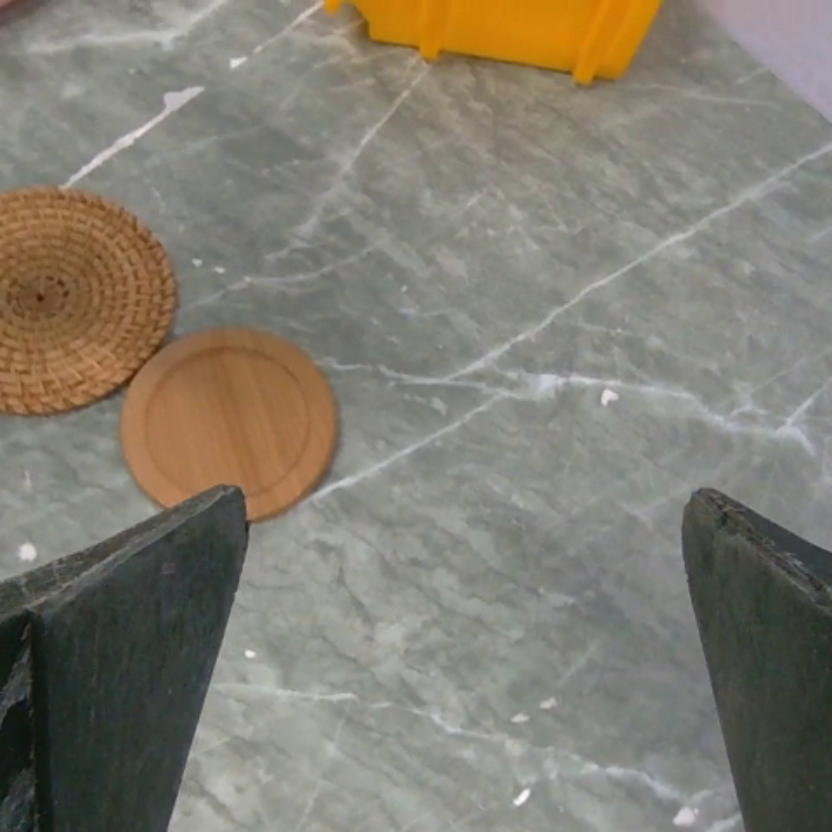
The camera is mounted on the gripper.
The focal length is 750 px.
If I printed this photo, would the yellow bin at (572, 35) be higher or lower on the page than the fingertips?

Higher

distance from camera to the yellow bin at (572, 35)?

Approx. 0.402 m

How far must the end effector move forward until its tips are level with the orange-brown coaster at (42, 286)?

Approx. 0.171 m

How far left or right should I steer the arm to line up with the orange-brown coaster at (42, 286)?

Left: 0.192 m

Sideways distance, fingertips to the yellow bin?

Right: 0.048 m

